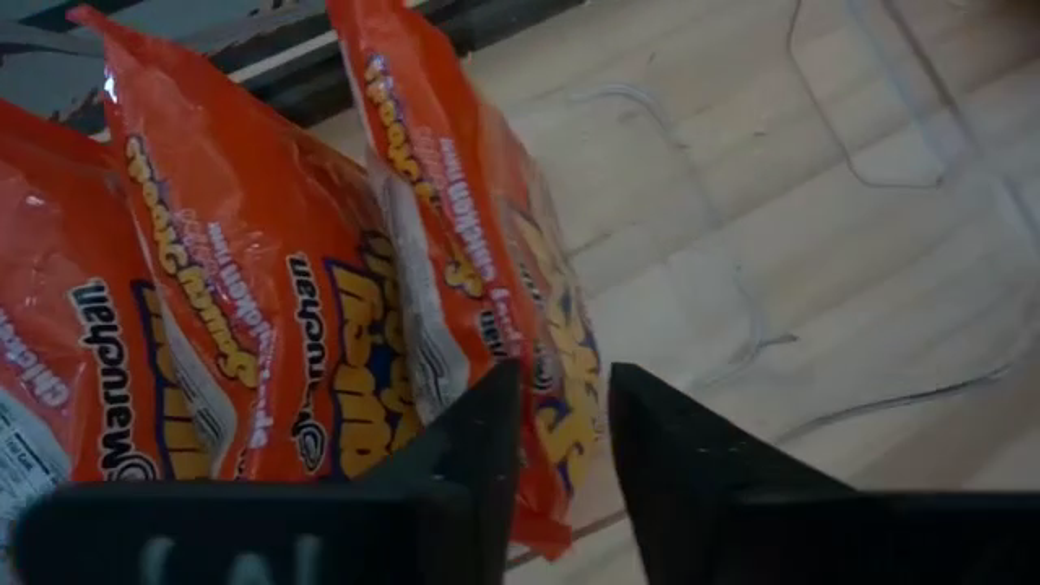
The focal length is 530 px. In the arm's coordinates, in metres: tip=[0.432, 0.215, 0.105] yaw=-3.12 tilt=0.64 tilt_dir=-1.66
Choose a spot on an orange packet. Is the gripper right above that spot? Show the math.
Orange packet: pixel (254, 208)
Where the gripper would land: (568, 391)
Error right in the picture: about -0.069 m
Error up in the picture: about 0.039 m
Picture right, in the arm's axes = (cos(yaw), sin(yaw)) = (cos(-3.12), sin(-3.12)) = (-1.000, -0.022)
Picture up, in the arm's axes = (-sin(yaw), cos(yaw)) = (0.022, -1.000)
Move = error right * picture right + error up * picture up = -0.069 * (-1.000, -0.022) + 0.039 * (0.022, -1.000) = (0.070, -0.037) m
New position = tip + move = (0.432, 0.215) + (0.070, -0.037) = (0.502, 0.178) m
Distance to move = sqrt(0.070^2 + (-0.037)^2) = 0.079 m
Lined up (within 0.02 m)? 0.079 >= 0.02, so no
